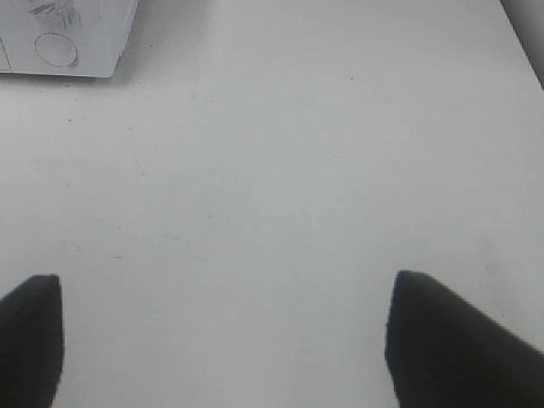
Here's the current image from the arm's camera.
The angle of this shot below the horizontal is 52°.
